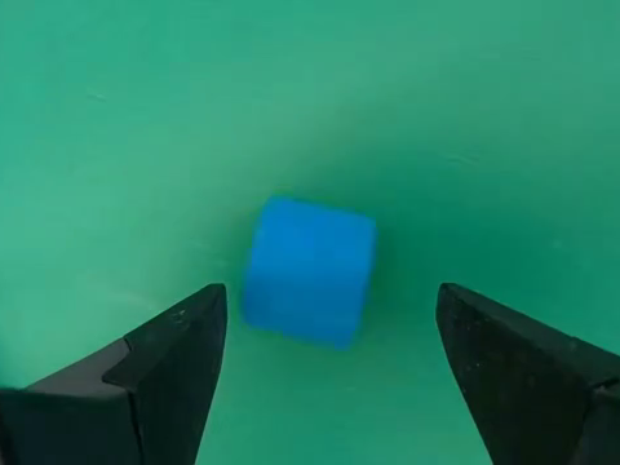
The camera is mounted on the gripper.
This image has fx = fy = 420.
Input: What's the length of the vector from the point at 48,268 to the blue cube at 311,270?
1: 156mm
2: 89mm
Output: 2: 89mm
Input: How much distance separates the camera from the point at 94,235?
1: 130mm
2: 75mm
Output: 1: 130mm
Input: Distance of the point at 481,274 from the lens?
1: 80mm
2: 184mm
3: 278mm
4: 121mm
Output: 4: 121mm
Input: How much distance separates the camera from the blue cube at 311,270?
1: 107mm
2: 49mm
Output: 1: 107mm
